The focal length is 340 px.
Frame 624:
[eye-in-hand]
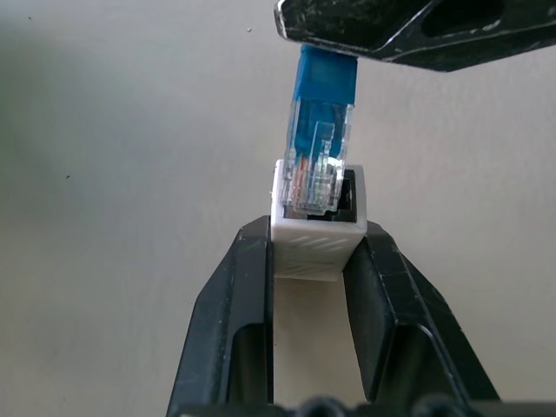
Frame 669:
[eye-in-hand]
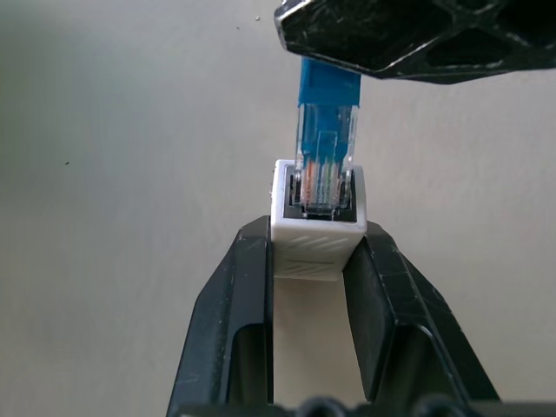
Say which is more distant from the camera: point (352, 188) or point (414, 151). point (414, 151)
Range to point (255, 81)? 125 mm
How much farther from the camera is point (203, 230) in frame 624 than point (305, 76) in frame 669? 37 mm
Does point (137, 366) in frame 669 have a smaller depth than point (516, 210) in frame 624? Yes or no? yes
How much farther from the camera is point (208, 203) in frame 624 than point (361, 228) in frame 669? 32 mm
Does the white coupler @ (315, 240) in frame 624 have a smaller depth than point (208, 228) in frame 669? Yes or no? yes
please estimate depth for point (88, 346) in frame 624 92 mm
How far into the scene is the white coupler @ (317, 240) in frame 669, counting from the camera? 79 mm
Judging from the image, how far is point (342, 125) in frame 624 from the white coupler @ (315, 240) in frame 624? 26 mm
